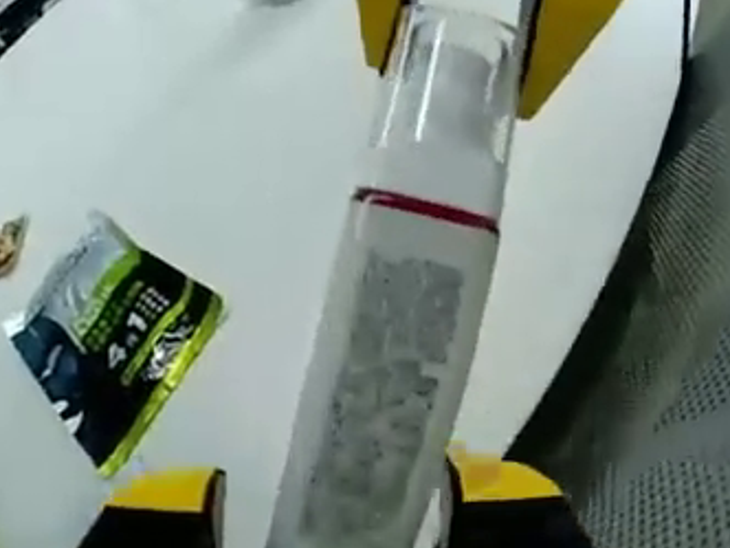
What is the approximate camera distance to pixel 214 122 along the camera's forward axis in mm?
308

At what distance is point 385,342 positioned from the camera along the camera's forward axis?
0.245 feet

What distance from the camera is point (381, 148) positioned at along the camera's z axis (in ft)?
0.26

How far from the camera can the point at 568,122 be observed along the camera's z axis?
22.8cm

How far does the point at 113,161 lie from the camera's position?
326 millimetres

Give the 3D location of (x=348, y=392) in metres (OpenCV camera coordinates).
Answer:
(-0.003, 0.020, 0.075)

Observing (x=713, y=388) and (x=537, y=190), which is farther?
(x=537, y=190)

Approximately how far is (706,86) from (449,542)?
288mm

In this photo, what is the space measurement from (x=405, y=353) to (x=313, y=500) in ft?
0.10

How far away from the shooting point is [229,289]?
23.5 centimetres

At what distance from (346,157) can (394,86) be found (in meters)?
0.18

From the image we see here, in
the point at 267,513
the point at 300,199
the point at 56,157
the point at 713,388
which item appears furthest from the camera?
the point at 56,157

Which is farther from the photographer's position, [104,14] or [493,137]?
[104,14]

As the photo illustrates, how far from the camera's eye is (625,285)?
0.19m

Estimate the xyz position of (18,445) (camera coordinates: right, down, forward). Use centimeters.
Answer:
(-21.9, 11.5, 22.2)

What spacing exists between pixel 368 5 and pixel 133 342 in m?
0.22

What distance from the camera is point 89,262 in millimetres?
272

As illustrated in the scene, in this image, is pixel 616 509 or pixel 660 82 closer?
pixel 616 509

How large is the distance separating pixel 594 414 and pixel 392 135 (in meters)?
0.15

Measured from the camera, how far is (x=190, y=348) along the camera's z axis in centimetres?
22.2

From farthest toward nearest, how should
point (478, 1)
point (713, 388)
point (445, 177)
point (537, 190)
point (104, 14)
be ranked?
1. point (104, 14)
2. point (478, 1)
3. point (537, 190)
4. point (713, 388)
5. point (445, 177)

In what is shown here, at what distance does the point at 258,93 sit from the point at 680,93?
287 millimetres

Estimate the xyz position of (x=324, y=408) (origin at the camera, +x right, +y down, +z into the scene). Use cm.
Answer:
(-0.7, 2.3, 7.6)
